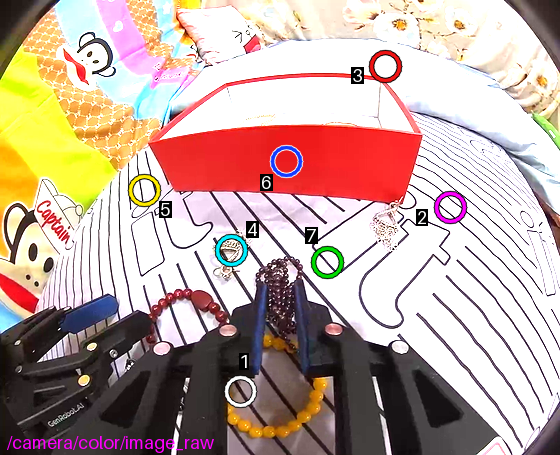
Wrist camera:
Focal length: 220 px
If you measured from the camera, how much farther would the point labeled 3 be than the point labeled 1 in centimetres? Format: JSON {"result_cm": 27.5}
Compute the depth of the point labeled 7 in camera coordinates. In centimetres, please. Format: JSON {"result_cm": 14.0}
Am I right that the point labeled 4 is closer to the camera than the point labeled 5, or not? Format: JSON {"result": true}
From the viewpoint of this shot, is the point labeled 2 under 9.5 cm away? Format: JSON {"result": false}
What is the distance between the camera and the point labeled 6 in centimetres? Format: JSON {"result_cm": 15.3}
